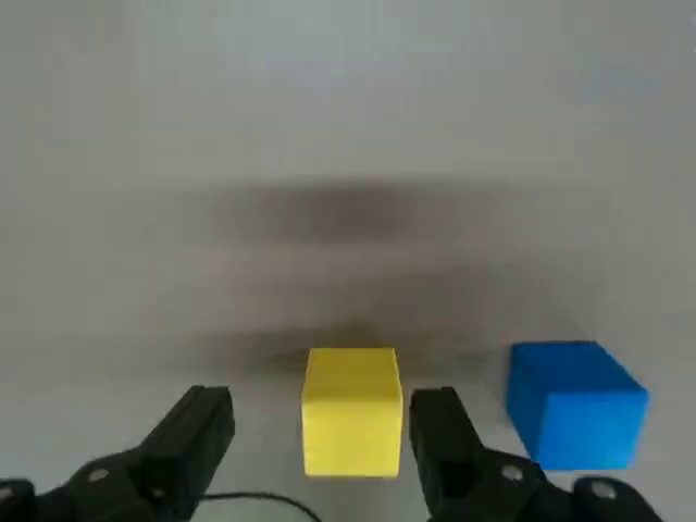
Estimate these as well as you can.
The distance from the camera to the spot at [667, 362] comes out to 10 in.
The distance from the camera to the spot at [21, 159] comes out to 8 in.
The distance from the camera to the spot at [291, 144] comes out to 8 in.
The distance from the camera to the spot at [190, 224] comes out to 9 in.
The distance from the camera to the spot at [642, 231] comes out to 9 in.
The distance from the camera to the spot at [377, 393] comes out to 8 in.
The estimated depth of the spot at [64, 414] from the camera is 10 in.
